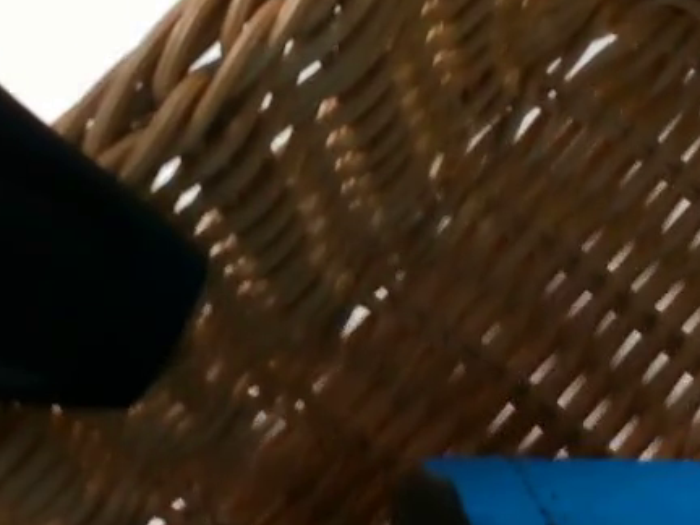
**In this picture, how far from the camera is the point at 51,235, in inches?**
Approximately 3.8 in.

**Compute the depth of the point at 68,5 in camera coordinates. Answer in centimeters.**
Maybe 33.3 cm.

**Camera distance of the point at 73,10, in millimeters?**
332 mm, roughly.

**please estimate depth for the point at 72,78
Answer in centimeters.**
It's about 31.9 cm away.

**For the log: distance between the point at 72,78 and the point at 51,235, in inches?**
Somewhere around 9.3 in.

